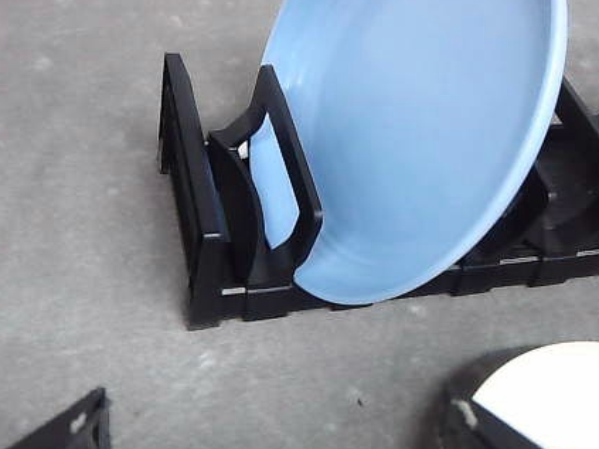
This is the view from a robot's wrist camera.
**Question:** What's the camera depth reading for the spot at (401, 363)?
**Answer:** approx. 34.3cm

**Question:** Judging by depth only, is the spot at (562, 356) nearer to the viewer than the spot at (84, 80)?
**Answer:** yes

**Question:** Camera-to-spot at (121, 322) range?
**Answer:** approx. 32.2cm

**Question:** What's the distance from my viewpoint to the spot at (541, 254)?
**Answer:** approx. 37.5cm

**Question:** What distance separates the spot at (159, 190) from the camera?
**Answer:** approx. 37.9cm

